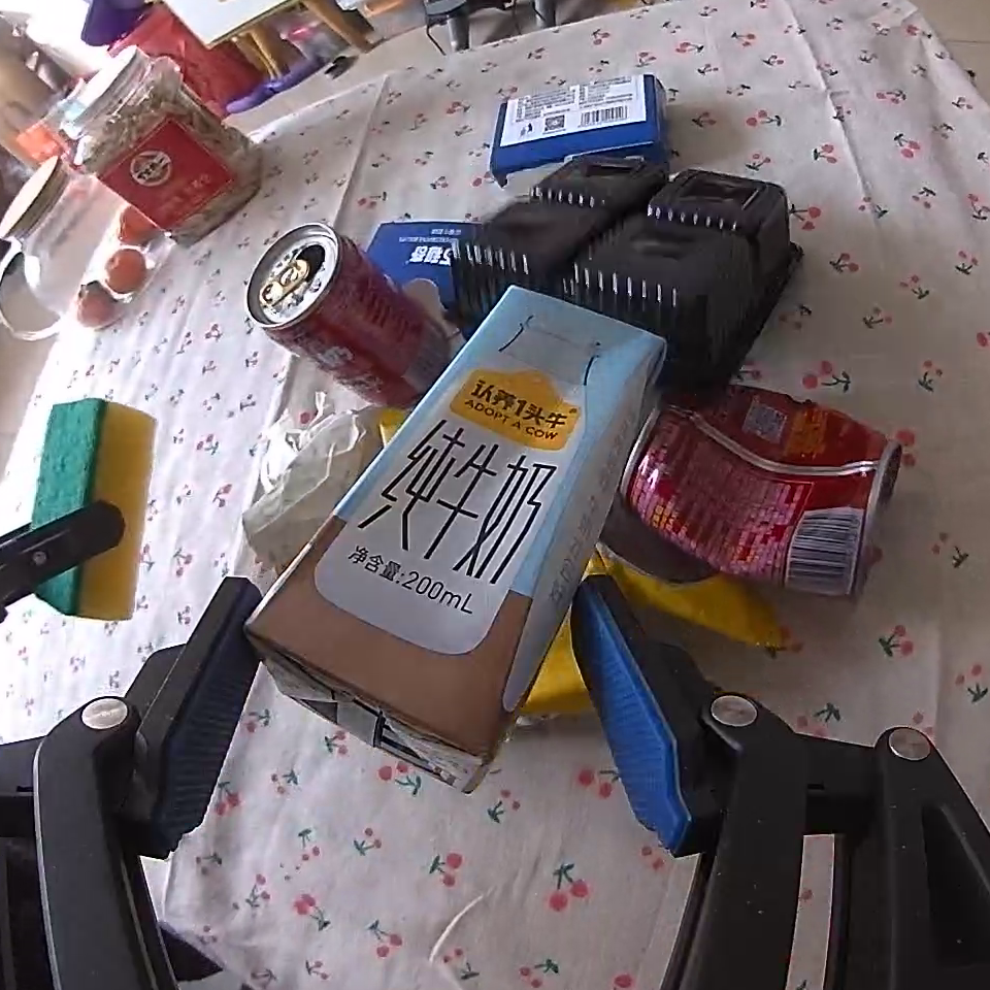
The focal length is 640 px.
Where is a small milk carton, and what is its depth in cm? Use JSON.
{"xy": [468, 517], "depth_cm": 10.9}
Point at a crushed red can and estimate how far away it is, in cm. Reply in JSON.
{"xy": [767, 496], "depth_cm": 16.8}
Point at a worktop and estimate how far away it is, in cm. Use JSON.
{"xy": [932, 218], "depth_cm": 19.7}
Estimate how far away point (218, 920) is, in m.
0.21
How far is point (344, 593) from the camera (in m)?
0.10
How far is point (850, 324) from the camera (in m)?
0.20
